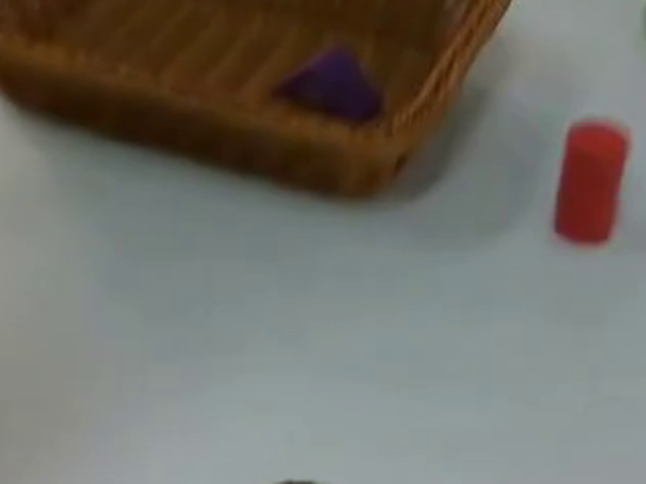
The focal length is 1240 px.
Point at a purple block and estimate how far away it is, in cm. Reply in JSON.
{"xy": [330, 86], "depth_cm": 67.6}
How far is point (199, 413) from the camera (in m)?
0.542
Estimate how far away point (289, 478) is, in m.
0.514
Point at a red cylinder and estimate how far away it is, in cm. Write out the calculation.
Location: (597, 143)
Edges: (581, 244), (601, 121)
Apparent size = sqrt((601 - 581)**2 + (244 - 121)**2) = 125 px
Physical size ~ 6.2 cm
Distance = focal length * physical size / apparent size = 1240 * 6.2 / 125 = 61.5 cm
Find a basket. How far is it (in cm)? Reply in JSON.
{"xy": [133, 11], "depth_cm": 78.5}
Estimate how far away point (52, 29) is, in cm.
77.0
